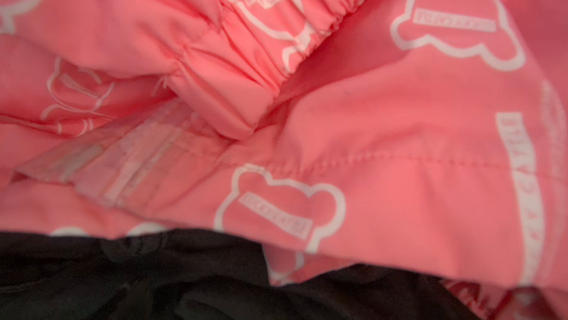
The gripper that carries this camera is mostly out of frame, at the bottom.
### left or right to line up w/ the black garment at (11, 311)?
Easy: left.

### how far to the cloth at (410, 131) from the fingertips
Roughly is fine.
It measures 7 cm.

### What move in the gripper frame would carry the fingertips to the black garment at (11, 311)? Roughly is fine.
Shift 12 cm left, 4 cm down and 2 cm forward.

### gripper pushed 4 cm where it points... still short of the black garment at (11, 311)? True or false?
false

